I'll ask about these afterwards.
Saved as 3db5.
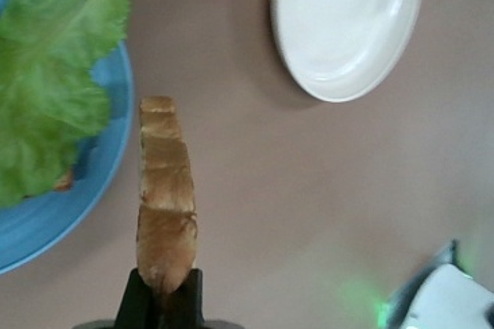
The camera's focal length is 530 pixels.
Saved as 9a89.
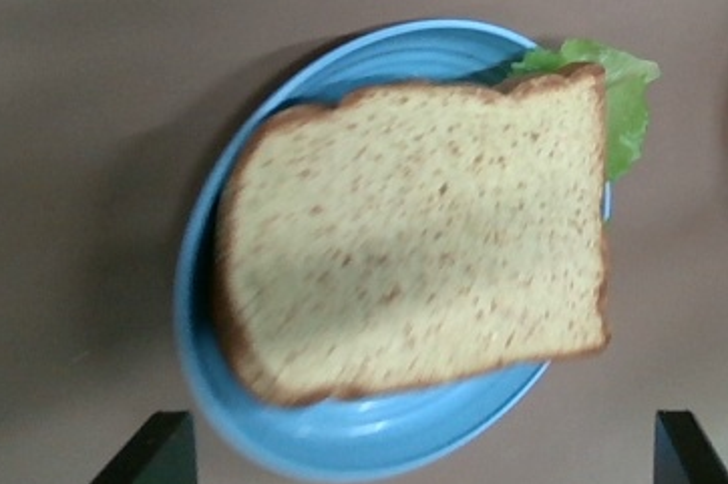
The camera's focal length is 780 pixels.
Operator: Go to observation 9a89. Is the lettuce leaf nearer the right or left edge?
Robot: right
